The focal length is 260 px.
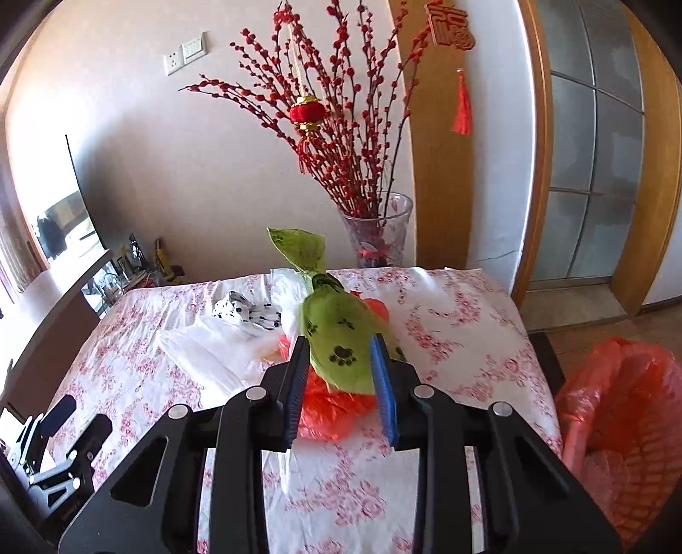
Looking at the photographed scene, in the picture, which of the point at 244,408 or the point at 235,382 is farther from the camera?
the point at 235,382

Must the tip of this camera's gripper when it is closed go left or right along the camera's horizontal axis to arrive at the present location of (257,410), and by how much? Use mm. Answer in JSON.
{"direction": "left", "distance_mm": 26}

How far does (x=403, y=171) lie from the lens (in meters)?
0.64

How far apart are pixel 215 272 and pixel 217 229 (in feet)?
0.67

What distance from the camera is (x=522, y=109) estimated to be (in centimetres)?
45.6

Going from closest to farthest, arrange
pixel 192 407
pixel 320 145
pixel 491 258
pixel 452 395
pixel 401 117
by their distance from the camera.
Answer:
pixel 452 395 → pixel 192 407 → pixel 320 145 → pixel 401 117 → pixel 491 258

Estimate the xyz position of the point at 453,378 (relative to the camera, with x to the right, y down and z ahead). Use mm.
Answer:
(103, 92, 211)

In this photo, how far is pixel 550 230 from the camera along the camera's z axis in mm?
921

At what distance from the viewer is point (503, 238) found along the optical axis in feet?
2.29

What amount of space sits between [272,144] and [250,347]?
0.61m

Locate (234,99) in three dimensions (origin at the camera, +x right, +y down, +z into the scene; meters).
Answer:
(-0.165, -0.277, 0.318)

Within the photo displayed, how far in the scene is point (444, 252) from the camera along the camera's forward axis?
748 millimetres

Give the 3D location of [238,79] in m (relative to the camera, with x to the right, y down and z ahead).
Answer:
(-0.280, -0.542, 0.529)

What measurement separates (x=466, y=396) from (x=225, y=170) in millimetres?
816

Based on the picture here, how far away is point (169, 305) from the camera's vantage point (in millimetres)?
352

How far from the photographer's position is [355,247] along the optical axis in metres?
0.49

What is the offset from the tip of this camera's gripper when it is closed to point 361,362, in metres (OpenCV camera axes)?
(0.013, 0.021, 0.040)

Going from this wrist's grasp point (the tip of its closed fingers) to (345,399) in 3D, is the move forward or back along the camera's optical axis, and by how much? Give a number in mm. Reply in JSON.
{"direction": "forward", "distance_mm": 43}

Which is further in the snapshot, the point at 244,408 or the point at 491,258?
the point at 491,258

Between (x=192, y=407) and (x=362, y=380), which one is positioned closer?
(x=362, y=380)

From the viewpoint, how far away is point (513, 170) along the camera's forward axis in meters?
0.57

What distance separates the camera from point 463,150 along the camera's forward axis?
0.56 m

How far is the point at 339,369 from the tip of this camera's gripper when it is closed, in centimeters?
4.1

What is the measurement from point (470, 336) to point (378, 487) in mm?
170

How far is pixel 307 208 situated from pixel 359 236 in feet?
1.17

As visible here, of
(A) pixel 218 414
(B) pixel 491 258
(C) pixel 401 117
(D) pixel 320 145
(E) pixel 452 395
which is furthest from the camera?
(B) pixel 491 258

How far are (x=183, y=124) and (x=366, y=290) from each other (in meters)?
0.79
